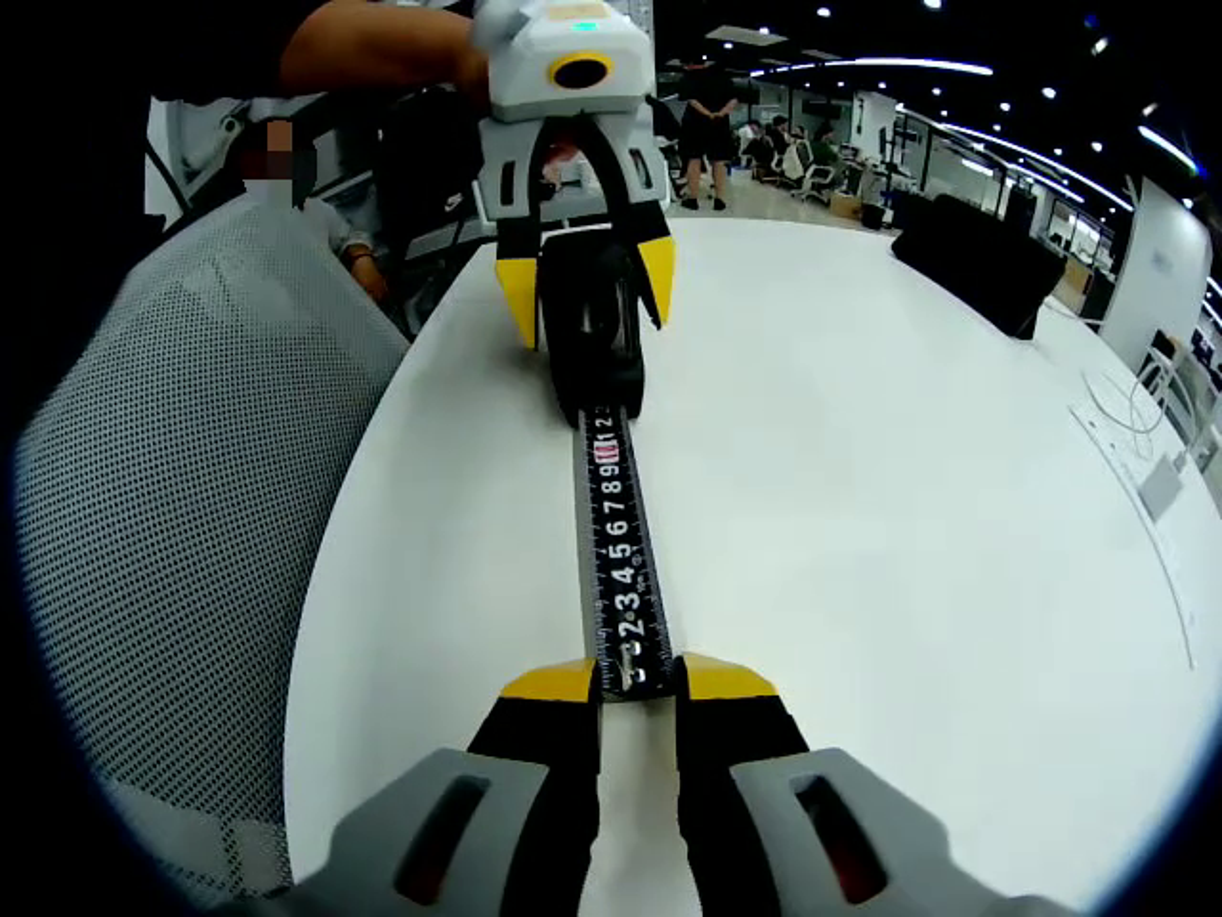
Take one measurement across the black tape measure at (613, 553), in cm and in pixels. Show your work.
Actual span: about 2.3 cm
Opposite edges: (588, 558), (650, 548)
Apparent span = sqrt((650 - 588)^2 + (558 - 548)^2) = 63 px
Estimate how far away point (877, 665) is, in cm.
11.5
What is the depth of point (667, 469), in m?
0.18
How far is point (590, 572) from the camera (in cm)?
13.8
